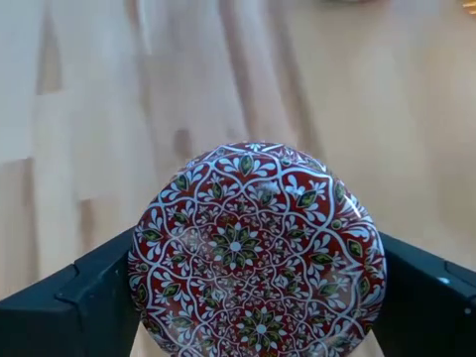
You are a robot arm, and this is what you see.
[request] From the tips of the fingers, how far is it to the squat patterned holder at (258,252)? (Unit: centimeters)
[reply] About 3.2 cm straight-line.
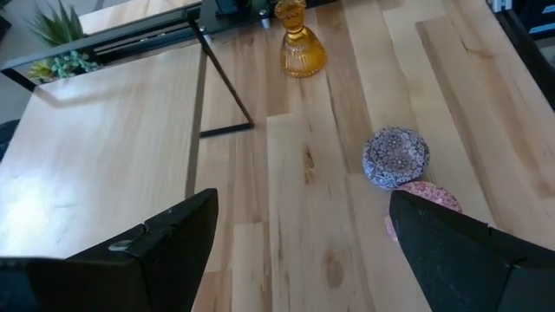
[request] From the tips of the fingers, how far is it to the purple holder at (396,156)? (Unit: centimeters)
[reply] About 19.6 cm straight-line.
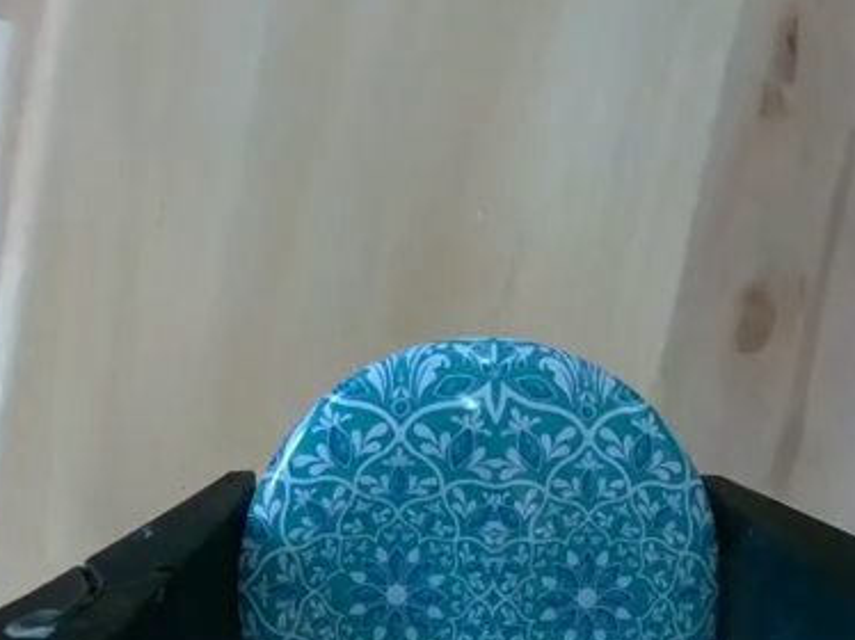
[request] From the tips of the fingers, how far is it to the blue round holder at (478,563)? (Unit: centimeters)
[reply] About 2.3 cm straight-line.
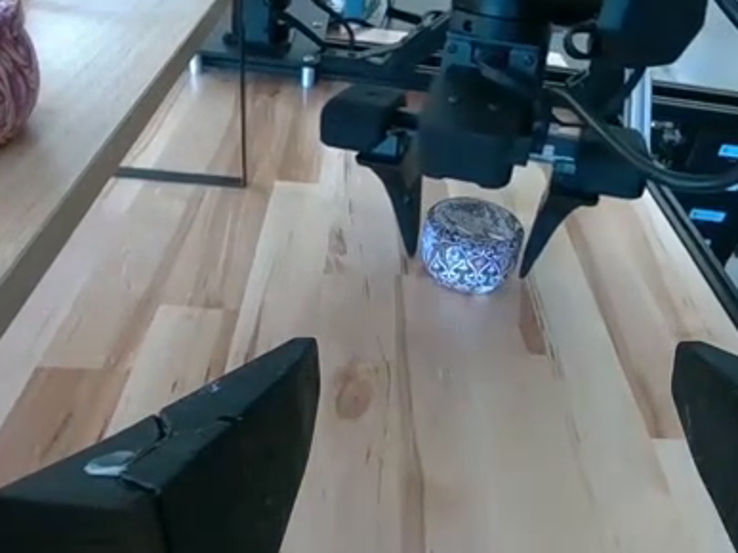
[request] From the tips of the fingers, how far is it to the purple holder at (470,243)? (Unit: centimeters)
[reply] About 26.3 cm straight-line.
